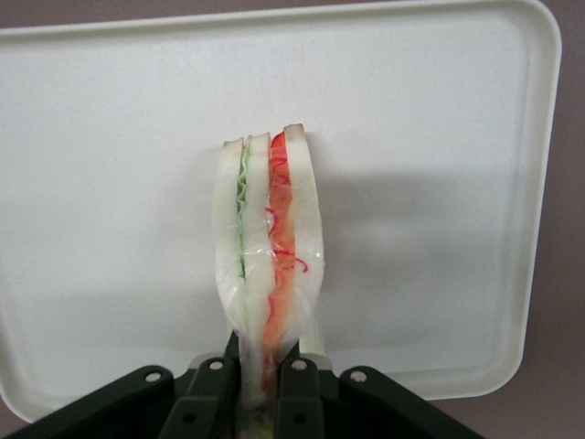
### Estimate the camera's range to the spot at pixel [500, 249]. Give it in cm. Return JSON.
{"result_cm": 24.4}

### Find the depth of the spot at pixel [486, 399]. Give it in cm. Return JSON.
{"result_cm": 27.9}

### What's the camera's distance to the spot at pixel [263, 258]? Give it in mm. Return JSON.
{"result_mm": 141}

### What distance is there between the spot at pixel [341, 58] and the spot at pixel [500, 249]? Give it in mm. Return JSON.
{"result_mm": 166}

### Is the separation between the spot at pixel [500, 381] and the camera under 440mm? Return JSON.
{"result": true}

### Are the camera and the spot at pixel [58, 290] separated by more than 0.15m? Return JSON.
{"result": true}

